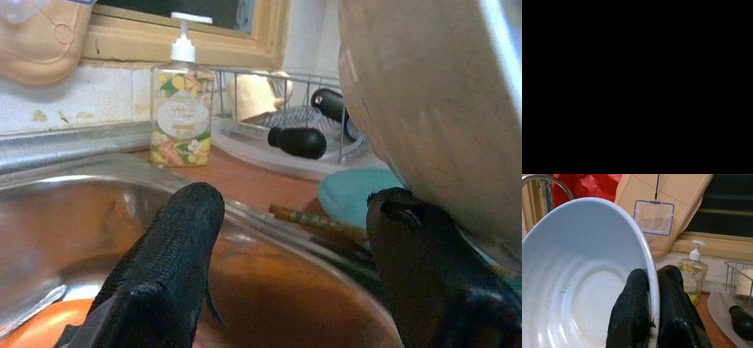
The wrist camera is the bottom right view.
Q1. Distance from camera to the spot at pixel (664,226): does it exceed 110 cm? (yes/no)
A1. No

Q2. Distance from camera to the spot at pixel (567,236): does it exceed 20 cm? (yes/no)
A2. No

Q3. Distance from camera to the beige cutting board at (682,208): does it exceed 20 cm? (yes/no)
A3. Yes

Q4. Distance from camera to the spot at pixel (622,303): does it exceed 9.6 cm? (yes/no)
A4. No

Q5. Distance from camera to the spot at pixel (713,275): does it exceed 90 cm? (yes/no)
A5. No

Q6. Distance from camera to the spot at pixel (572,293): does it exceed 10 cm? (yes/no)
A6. Yes

